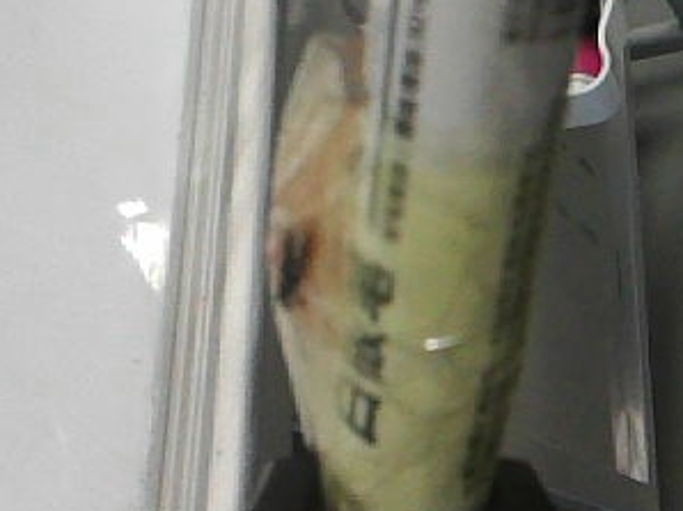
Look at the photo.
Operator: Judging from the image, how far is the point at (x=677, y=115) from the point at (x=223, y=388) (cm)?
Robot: 93.5 cm
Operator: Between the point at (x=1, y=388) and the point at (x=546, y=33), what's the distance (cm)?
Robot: 15.9 cm
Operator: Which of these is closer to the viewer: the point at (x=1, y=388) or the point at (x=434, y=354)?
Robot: The point at (x=434, y=354)
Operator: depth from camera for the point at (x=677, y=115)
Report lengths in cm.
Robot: 107.1 cm
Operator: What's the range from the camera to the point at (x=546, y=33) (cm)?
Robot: 7.1 cm
